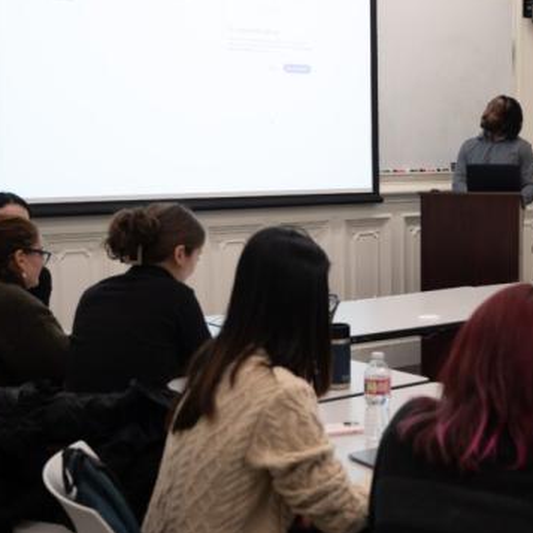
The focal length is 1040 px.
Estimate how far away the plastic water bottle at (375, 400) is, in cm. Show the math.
Opposite edges: (375, 351), (375, 448)
Actual span ≈ 25.2 cm
Span in the image = 448 - 351 = 97 px
Depth = focal length · actual span / span in the image = 1040 · 25.2 / 97 = 270.2 cm
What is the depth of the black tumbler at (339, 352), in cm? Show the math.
Opposite edges: (341, 322), (340, 389)
Actual span ≈ 20.4 cm
Span in the image = √((341 - 340)² + (389 - 322)²) = 67 px
Depth = focal length · actual span / span in the image = 1040 · 20.4 / 67 = 316.7 cm
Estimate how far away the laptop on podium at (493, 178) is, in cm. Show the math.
Opposite edges: (466, 179), (521, 179)
Actual span ≈ 31.1 cm
Span in the image = 521 - 466 = 55 px
Depth = focal length · actual span / span in the image = 1040 · 31.1 / 55 = 588.1 cm
